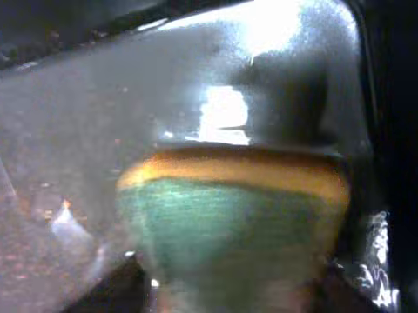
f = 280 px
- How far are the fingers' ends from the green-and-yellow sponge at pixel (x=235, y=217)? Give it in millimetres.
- Something like 33 mm.
